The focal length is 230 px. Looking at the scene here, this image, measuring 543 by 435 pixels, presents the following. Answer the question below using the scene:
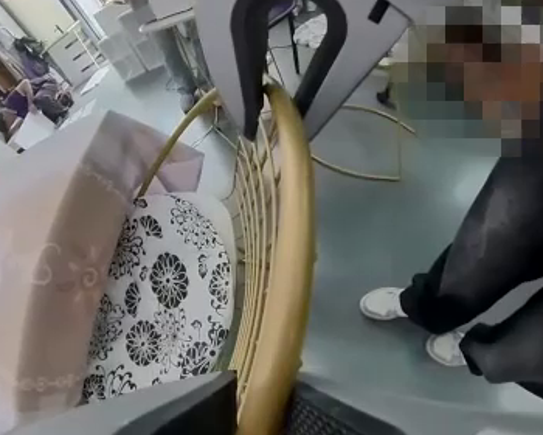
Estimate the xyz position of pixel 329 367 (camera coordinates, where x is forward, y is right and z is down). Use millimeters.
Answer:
(648, 195, 473)

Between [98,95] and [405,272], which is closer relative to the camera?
[405,272]

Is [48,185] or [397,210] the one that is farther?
[397,210]

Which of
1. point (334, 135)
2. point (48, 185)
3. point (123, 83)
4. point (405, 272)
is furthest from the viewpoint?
point (123, 83)

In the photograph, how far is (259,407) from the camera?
0.242ft

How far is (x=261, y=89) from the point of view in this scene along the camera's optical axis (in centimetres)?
13.4

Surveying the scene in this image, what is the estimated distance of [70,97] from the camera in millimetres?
2549

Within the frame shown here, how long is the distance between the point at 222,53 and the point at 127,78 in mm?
2929

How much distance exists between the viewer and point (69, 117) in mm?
2208

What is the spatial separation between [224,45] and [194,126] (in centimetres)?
142.3

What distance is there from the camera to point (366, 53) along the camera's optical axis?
108 millimetres

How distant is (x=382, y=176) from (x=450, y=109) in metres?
0.69

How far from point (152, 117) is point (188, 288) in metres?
1.70

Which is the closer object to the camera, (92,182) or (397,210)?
(92,182)

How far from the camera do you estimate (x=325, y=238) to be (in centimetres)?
86.9

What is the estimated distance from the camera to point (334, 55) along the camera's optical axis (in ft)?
0.36

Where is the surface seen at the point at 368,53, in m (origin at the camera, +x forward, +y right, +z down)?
(0.108, 0.050, -0.085)

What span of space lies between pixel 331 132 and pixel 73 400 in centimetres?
128.4

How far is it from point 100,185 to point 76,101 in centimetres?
338.5

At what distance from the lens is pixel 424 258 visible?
761 mm

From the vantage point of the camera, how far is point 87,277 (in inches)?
11.39

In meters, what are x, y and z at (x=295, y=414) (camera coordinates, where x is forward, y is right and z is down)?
(0.074, 0.011, 0.077)

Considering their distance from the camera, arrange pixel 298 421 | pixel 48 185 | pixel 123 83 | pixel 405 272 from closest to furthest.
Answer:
pixel 298 421, pixel 48 185, pixel 405 272, pixel 123 83
